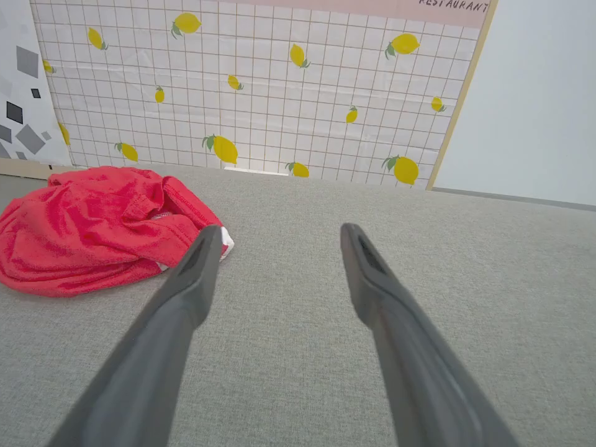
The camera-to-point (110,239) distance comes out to 0.242 m.
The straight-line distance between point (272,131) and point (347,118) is 0.230 m.
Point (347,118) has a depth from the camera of 0.908 m.
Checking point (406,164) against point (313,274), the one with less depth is point (313,274).
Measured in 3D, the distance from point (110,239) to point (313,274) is 0.183 m.
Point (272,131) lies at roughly 0.933 m from the camera.
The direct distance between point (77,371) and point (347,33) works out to 0.893 m.
